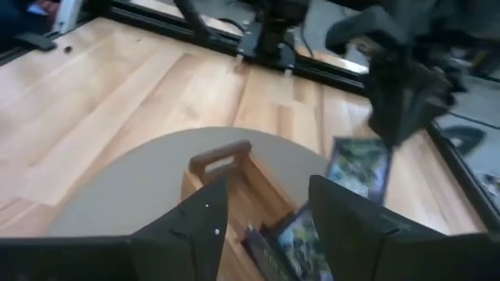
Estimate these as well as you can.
how far till the fingertips are even with the wooden tray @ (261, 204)
I need it in inches. ~5.5 inches.
